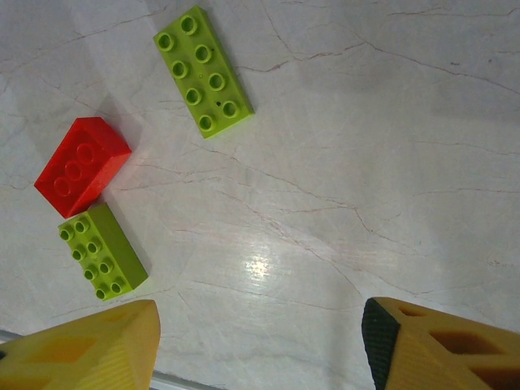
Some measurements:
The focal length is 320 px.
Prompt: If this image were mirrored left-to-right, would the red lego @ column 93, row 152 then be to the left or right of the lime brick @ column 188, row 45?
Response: right

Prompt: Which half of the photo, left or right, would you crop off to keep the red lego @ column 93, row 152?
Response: right

